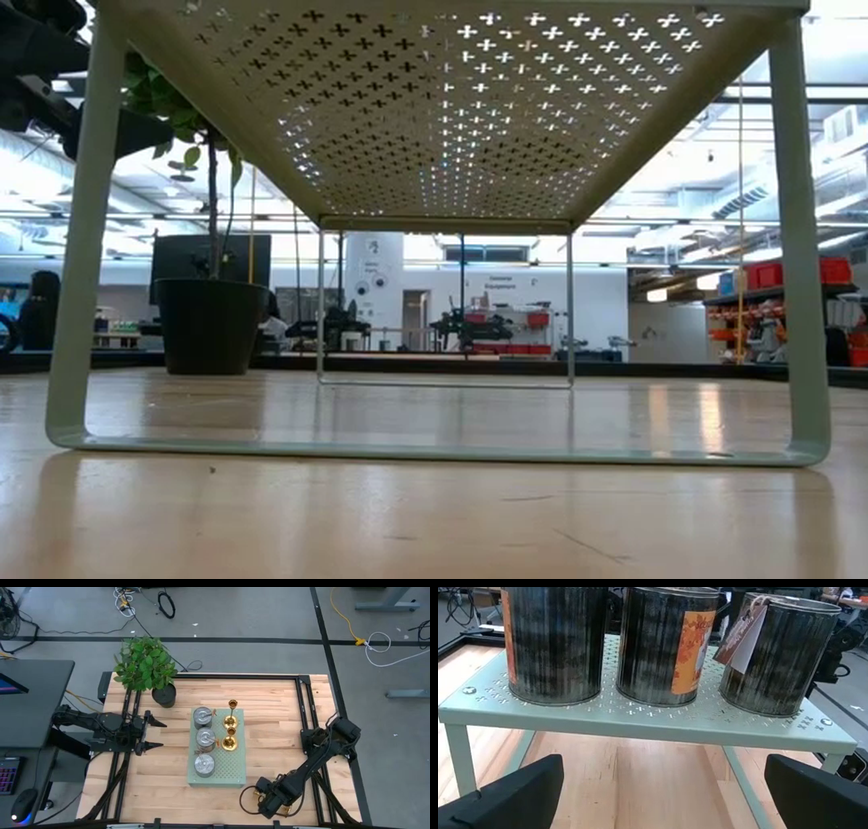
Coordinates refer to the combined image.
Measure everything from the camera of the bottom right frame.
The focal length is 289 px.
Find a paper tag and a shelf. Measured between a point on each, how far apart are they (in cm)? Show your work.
Paper tag: pixel (690, 653), depth ≈ 22.4 cm
Shelf: pixel (648, 721), depth ≈ 22.1 cm
Gap in the image plane ≈ 6.3 cm
Depth gap = 22.4 - 22.1 = 0.3 cm
Distance = sqrt(gap in the image plane^2 + depth gap^2) = sqrt(6.3^2 + 0.3^2) = 6.3 cm
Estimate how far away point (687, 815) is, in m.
0.357
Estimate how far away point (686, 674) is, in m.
0.233
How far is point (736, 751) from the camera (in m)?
0.498
